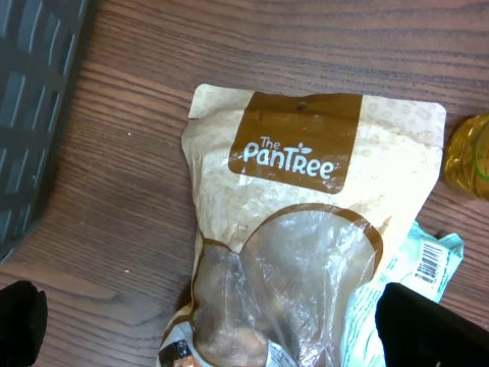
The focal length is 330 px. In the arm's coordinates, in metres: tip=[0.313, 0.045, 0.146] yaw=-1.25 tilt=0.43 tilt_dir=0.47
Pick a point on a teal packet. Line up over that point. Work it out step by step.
Teal packet: pixel (424, 264)
Spot straight below the gripper: (210, 233)
Offset right in the image ≈ 0.141 m
Offset up in the image ≈ -0.020 m
Image right, in the arm's axes = (cos(yaw), sin(yaw)) = (cos(-1.25), sin(-1.25)) = (0.315, -0.949)
Image up, in the arm's axes = (-sin(yaw), cos(yaw)) = (0.949, 0.315)
Move = offset right × image right + offset up × image up = 0.141 × (0.315, -0.949) + (-0.020) × (0.949, 0.315) = (0.025, -0.140) m
Goal = tip + move = (0.313, 0.045) + (0.025, -0.140) = (0.338, -0.095) m
Distance to move = √(0.025² + (-0.140)²) = 0.142 m
Lined up before the move (within 0.02 m)? 0.142 ≥ 0.02, so no
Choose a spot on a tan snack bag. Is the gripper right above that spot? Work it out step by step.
Tan snack bag: pixel (315, 166)
Spot straight below the gripper: (210, 233)
Offset right in the image ≈ 0.061 m
Offset up in the image ≈ 0.042 m
Image right, in the arm's axes = (cos(yaw), sin(yaw)) = (cos(-1.25), sin(-1.25)) = (0.315, -0.949)
Image up, in the arm's axes = (-sin(yaw), cos(yaw)) = (0.949, 0.315)
Move = offset right × image right + offset up × image up = 0.061 × (0.315, -0.949) + 0.042 × (0.949, 0.315) = (0.059, -0.045) m
Goal = tip + move = (0.313, 0.045) + (0.059, -0.045) = (0.372, 0.000) m
Distance to move = √(0.059² + (-0.045)²) = 0.074 m
Lined up (within 0.02 m)? 0.074 ≥ 0.02, so no
